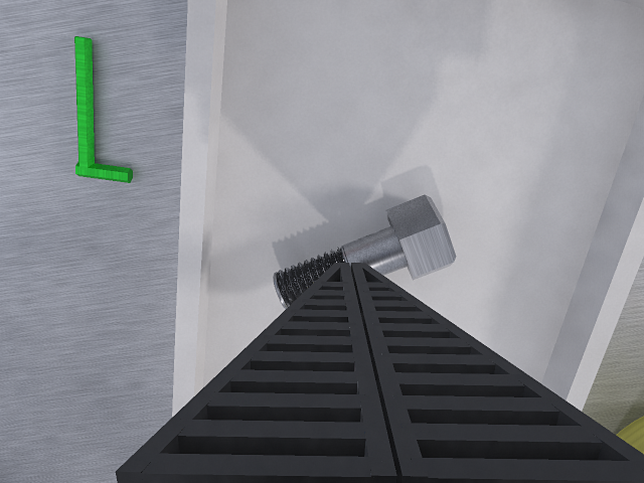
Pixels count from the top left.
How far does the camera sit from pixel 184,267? roughly 0.157 meters
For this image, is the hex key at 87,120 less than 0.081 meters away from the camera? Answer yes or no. no
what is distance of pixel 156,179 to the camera roughly 0.167 meters
